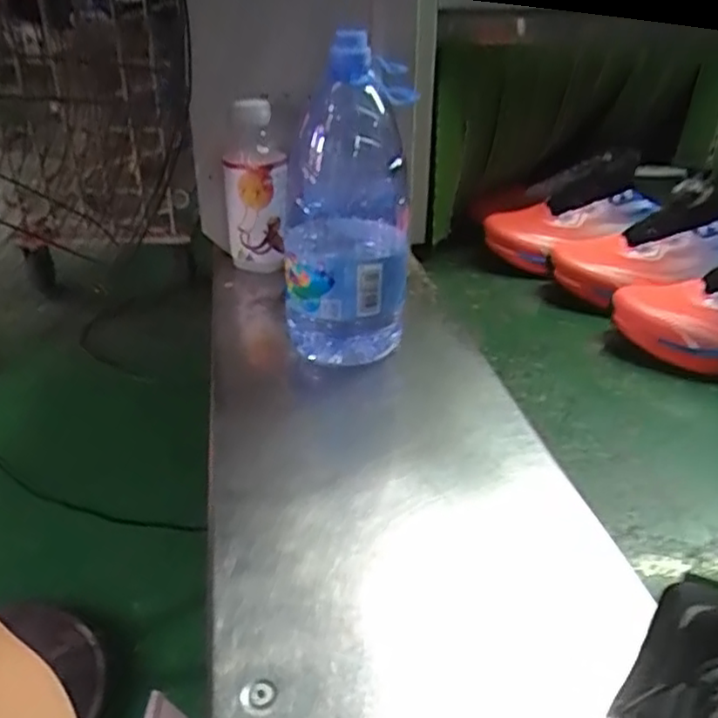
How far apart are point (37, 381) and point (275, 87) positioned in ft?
4.743

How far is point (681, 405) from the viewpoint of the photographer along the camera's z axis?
0.612 metres

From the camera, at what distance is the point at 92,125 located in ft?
6.907

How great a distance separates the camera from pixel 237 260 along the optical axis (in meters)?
0.751

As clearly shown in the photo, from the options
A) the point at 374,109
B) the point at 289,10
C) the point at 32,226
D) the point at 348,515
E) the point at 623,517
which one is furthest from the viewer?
the point at 32,226

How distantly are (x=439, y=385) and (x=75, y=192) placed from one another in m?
1.953

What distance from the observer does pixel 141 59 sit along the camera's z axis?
77.96 inches

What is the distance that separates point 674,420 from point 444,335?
0.707 feet

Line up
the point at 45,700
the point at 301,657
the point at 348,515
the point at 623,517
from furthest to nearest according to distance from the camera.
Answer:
the point at 623,517
the point at 348,515
the point at 301,657
the point at 45,700

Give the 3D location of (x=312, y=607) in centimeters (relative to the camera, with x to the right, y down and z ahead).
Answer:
(-2.5, 13.4, 37.1)

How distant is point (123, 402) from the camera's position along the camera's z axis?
1851 millimetres

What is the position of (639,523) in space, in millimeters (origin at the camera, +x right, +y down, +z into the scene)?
(193, 113, 472)

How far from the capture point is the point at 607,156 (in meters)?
0.772

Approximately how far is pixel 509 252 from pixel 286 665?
583mm

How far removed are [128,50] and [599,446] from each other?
198.6 cm

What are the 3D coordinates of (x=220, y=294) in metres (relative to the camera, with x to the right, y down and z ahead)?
(-0.147, -0.068, 0.730)

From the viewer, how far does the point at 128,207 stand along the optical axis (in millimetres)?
2118

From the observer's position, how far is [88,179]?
2.159m

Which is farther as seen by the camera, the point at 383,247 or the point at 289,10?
the point at 289,10

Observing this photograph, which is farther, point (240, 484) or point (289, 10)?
point (289, 10)

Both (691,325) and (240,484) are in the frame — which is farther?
(691,325)

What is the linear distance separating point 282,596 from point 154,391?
5.070 ft

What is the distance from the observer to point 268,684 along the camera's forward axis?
330 millimetres
